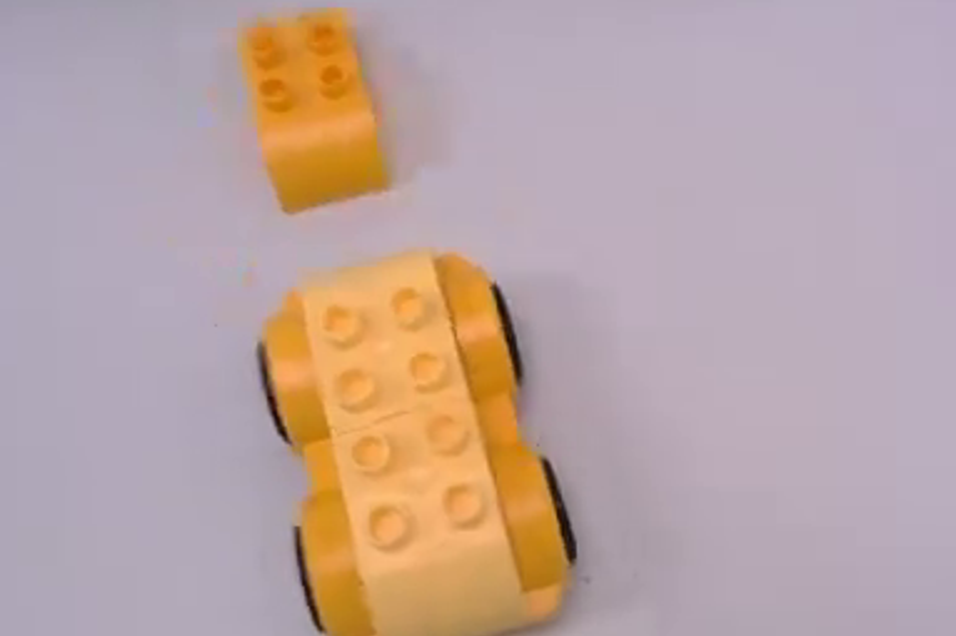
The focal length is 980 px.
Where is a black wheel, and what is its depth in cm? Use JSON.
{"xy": [567, 539], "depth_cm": 22.0}
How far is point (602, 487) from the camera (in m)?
0.248
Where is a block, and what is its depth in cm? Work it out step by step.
Position in the image: (303, 66)
Edge pixels: (290, 18), (335, 197)
Size in the image = √((335 - 290)² + (197 - 18)²) = 185 px
True size ≈ 5.2 cm
Distance from the camera = focal length × true size / size in the image = 980 × 5.2 / 185 = 27.5 cm
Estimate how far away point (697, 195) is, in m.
0.282
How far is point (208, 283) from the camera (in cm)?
26.5
